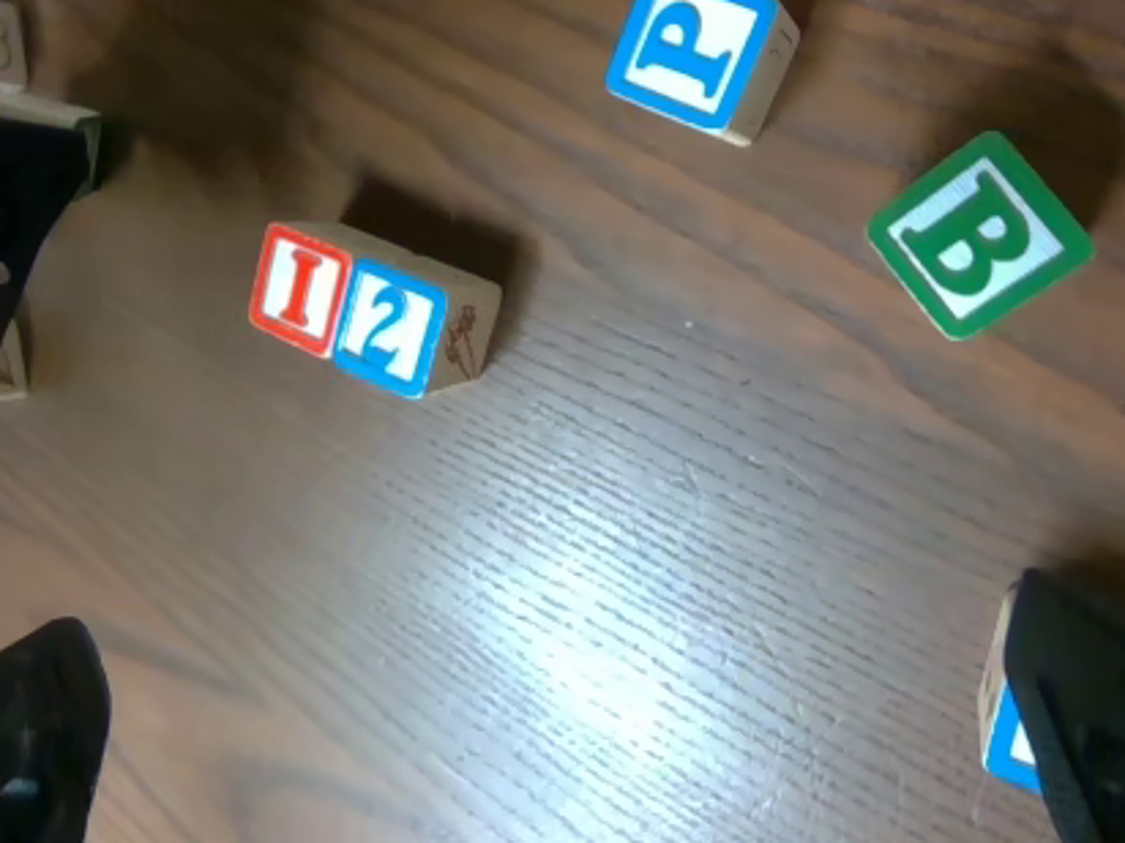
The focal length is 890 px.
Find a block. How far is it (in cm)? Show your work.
Pixel: (978, 238)
Endpoints: (928, 176), (1025, 298)
Size in pixels = √((1025 - 928)² + (298 - 176)²) = 156 px
Actual size ≈ 2.9 cm
Distance = focal length · actual size / size in pixels = 890 · 2.9 / 156 = 16.5 cm
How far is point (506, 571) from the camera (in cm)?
25.5
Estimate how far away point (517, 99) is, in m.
0.24
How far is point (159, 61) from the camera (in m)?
0.29
